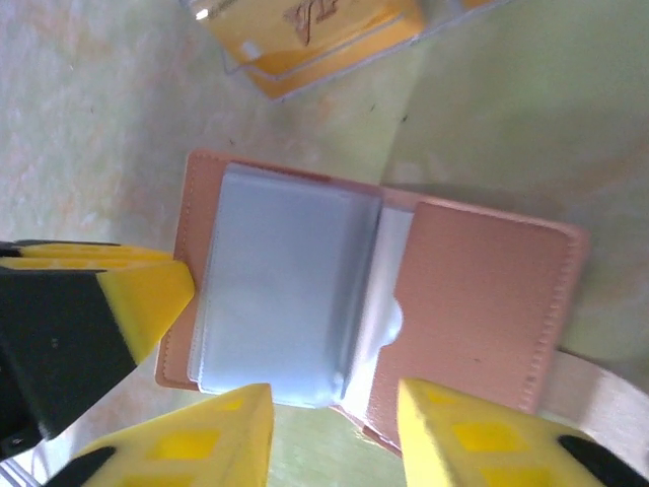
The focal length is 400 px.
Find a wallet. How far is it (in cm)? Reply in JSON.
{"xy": [447, 293], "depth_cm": 15.3}
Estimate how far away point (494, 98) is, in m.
0.144
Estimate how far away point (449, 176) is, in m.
0.154
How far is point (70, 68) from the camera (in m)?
0.351
